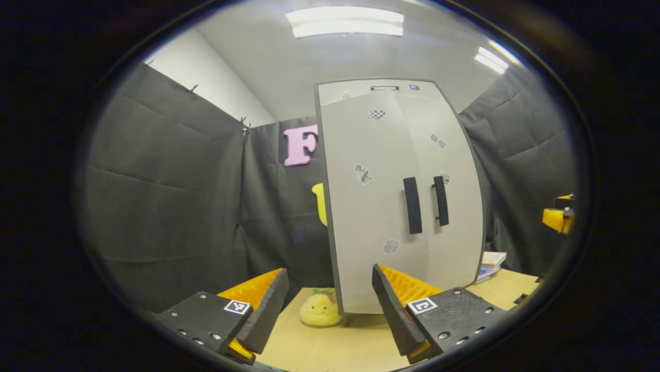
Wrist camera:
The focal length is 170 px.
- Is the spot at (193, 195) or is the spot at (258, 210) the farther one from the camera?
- the spot at (258, 210)
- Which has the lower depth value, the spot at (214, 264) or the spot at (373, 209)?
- the spot at (373, 209)
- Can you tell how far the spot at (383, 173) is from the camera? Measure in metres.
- ~0.396 m
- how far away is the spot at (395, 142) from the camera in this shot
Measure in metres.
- ~0.375 m
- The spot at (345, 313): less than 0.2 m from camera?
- nope
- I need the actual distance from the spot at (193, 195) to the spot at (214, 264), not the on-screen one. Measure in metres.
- ~0.428 m
